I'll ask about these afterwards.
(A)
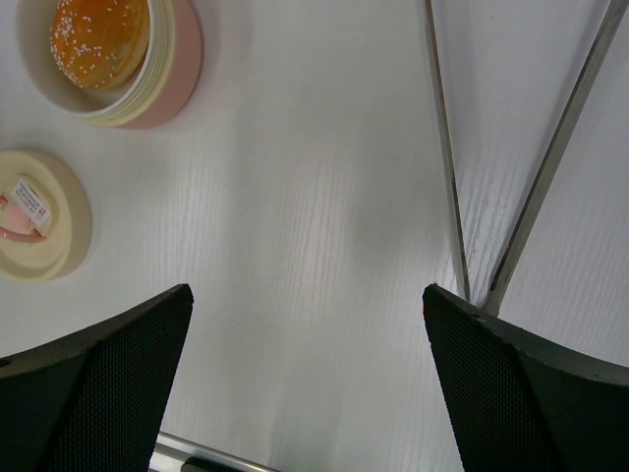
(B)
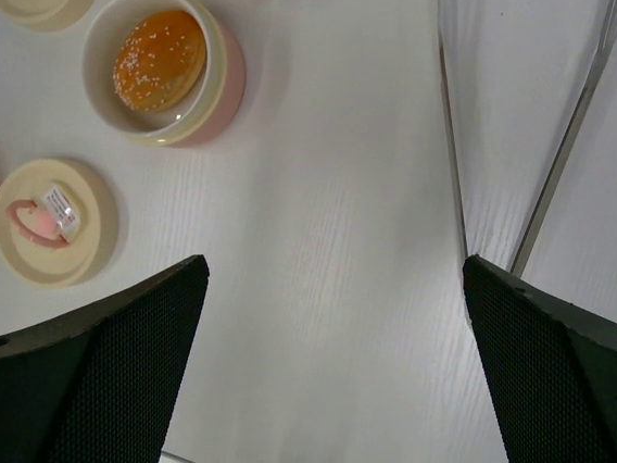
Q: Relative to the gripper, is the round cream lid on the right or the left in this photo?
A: Left.
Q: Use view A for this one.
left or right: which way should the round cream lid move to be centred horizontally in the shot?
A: Right.
